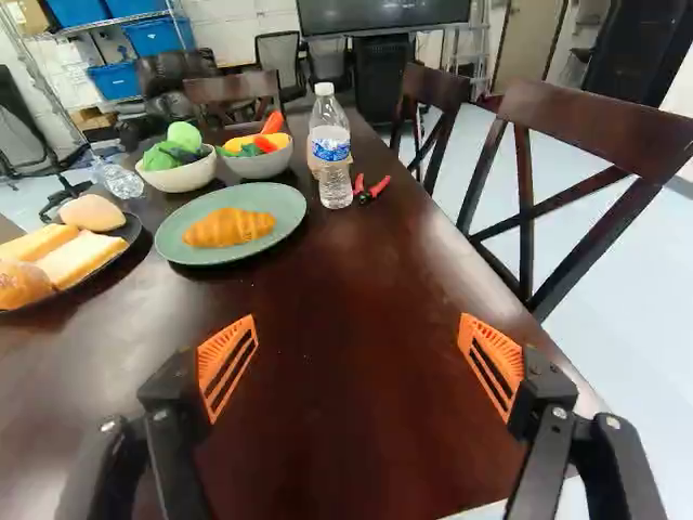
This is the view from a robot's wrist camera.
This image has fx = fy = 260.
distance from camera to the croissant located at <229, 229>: 16 in
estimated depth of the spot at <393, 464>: 8 in
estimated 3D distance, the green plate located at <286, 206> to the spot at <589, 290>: 54 in
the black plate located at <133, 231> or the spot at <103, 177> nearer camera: the black plate located at <133, 231>
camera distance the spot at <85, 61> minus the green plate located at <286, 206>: 76 in
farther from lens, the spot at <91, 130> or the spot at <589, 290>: the spot at <91, 130>
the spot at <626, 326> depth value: 40 in
